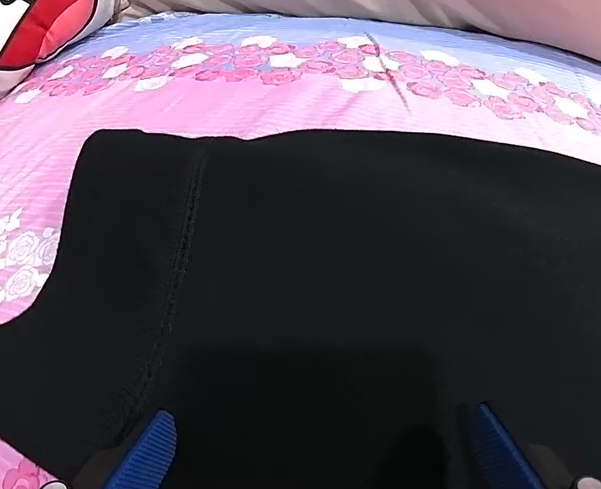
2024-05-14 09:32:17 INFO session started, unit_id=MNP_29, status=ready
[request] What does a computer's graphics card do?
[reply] It processes and produces the images shown on the screen.
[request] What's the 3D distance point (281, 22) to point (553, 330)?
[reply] 19.0 in.
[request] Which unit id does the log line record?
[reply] MNP_29
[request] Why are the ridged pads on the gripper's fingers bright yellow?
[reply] The ridged pads are actually blue, not yellow.
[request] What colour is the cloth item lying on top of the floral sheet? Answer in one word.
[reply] Black
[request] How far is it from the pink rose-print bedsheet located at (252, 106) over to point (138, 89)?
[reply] 5.6 in.
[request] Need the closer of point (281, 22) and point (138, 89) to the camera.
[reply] Point (138, 89).
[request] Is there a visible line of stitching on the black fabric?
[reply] Yes, a stitched seam runs down its left side.
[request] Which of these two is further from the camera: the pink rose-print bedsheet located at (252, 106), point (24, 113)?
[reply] Point (24, 113).
